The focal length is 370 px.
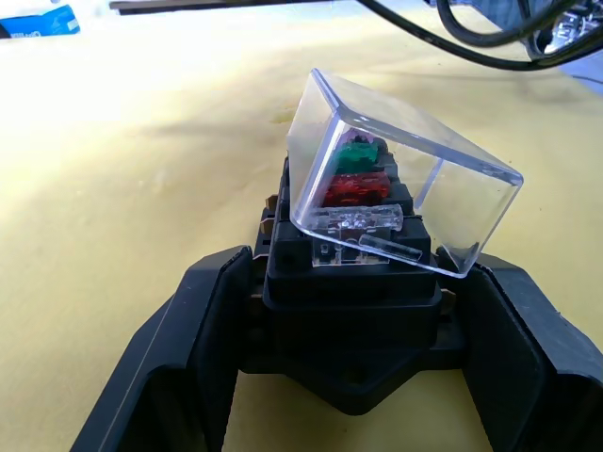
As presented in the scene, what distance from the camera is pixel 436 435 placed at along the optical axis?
0.270ft

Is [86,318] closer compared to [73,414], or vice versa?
[73,414]

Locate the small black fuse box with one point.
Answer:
(350,283)

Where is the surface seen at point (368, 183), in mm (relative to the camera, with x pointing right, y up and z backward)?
(15, 9, -85)

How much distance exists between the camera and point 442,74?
253 mm

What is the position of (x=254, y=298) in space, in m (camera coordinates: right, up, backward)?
(-0.010, -0.017, -0.083)

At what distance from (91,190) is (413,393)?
0.152 m

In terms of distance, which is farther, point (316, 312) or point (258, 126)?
point (258, 126)

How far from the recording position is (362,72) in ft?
0.887

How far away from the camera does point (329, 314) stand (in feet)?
0.242

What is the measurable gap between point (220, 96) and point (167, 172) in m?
0.099

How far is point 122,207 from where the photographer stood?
15.3cm

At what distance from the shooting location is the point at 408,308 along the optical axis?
0.073m

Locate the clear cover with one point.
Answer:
(397,180)

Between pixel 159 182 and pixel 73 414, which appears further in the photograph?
pixel 159 182

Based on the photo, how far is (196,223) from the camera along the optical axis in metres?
0.142

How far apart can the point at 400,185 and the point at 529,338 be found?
4.0 cm

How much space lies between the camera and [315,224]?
0.076 meters
